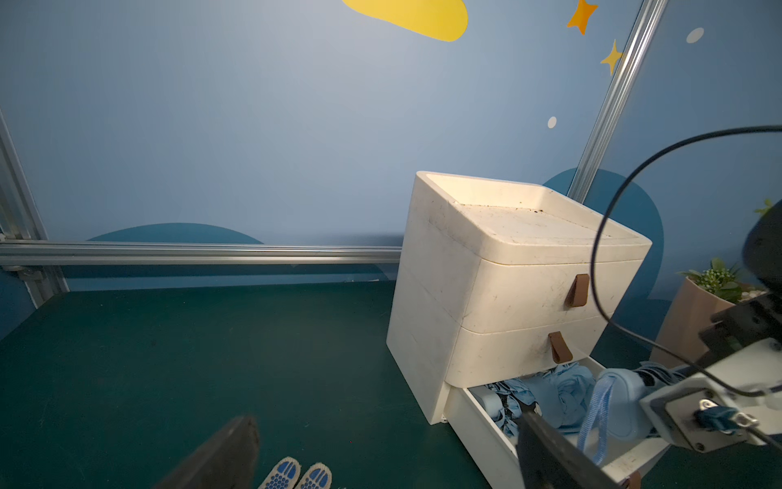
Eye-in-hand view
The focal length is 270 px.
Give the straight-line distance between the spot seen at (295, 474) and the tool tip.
I estimate 254 millimeters.
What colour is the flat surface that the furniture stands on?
Dark green
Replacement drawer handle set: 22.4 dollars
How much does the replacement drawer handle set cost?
The replacement drawer handle set costs 22.4 dollars.
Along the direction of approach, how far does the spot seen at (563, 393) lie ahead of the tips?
Still 182 millimeters.
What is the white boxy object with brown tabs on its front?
A small drawer unit
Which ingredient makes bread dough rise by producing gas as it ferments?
Yeast
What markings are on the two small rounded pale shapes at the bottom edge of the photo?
Blue spots
